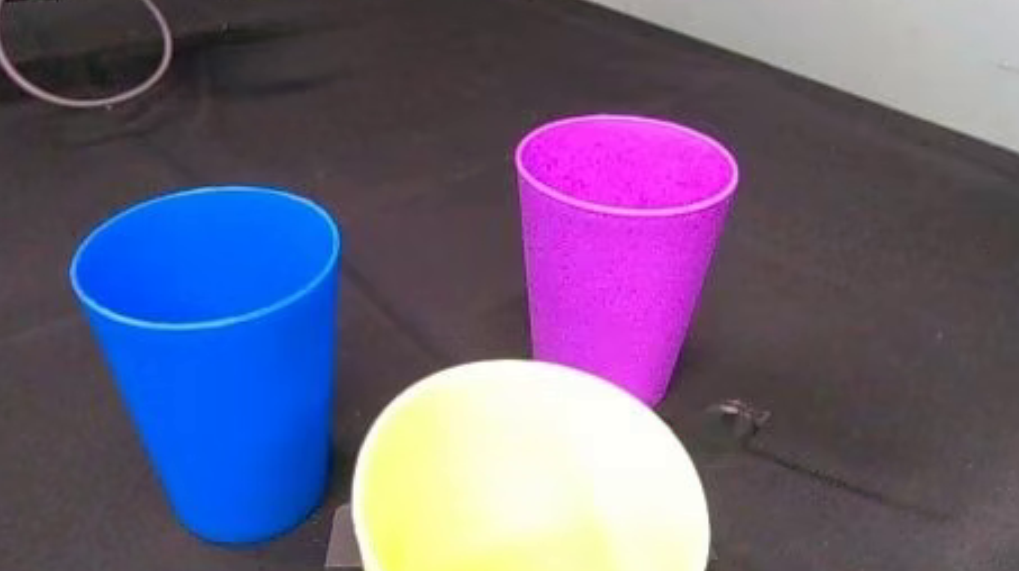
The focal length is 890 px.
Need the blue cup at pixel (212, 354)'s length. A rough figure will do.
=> The longest visible dimension of the blue cup at pixel (212, 354) is 4 inches.
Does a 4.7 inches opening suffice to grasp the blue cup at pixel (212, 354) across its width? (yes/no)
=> Yes
